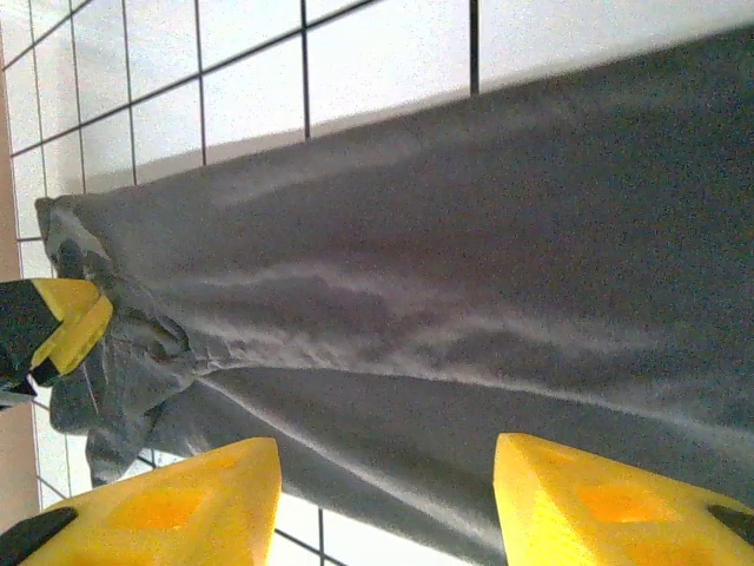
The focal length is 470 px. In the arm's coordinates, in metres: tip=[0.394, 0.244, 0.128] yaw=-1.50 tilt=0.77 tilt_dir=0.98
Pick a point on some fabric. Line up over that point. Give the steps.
Fabric: pixel (385, 295)
Where the gripper would land: (560, 367)
Gap right in the image ~ -0.082 m
Gap up in the image ~ 0.028 m
Image right, in the arm's axes = (cos(yaw), sin(yaw)) = (cos(-1.50), sin(-1.50)) = (0.071, -0.997)
Image up, in the arm's axes = (-sin(yaw), cos(yaw)) = (0.997, 0.071)
Move = gap right * image right + gap up * image up = -0.082 * (0.071, -0.997) + 0.028 * (0.997, 0.071) = (0.022, 0.084) m
New position = tip + move = (0.394, 0.244) + (0.022, 0.084) = (0.416, 0.328) m
Distance to move = sqrt(0.022**2 + 0.084**2) = 0.087 m
Already lined up (within 0.02 m)? 0.087 >= 0.02, so no
